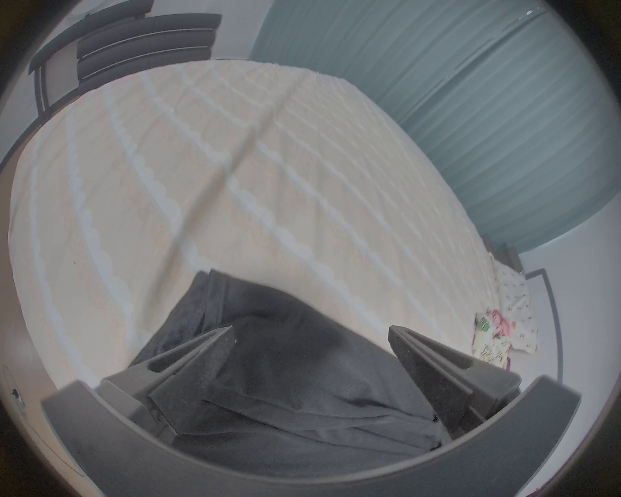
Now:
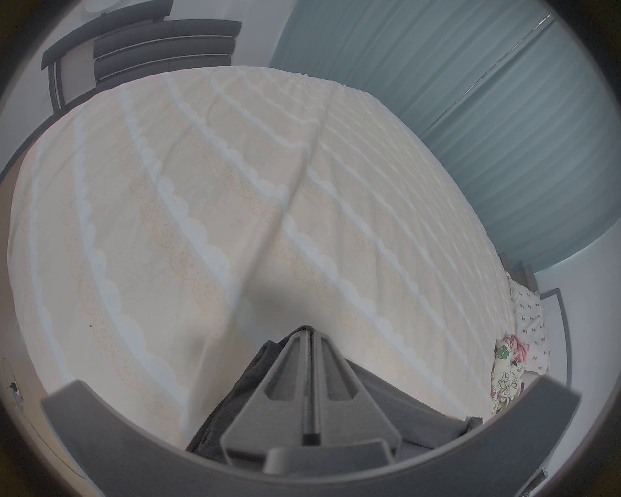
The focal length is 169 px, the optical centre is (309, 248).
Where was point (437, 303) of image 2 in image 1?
[393, 261]
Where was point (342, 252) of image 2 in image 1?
[281, 205]
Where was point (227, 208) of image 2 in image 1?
[183, 172]
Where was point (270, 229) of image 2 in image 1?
[215, 186]
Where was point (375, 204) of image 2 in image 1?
[324, 170]
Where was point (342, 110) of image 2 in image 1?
[308, 94]
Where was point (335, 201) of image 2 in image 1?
[279, 166]
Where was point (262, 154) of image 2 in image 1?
[218, 133]
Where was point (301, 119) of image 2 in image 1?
[260, 103]
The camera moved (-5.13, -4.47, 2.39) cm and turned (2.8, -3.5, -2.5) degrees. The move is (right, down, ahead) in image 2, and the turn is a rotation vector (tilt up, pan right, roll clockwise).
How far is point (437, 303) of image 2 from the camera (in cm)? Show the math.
Same point in image 1: (393, 261)
Lens distortion: too large to triangulate
Depth: about 21.1 cm
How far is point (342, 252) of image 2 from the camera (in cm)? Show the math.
Same point in image 1: (281, 205)
Lens distortion: small
Corrected for the turn = (281, 205) rotated by (-2.8, 3.5, 2.5) degrees = (293, 213)
Parallax in x = 293 - 342 = -49 px
Pixels from centre = 293 - 309 = -16 px
Depth = (focal length * move right - pixels from centre * move ahead) / parallax = (169 * (-5.13) - (-16) * 2.39) / (-49) = (-866.97 - (-38.24)) / (-49) = -828.73 / (-49) = 16.9 cm
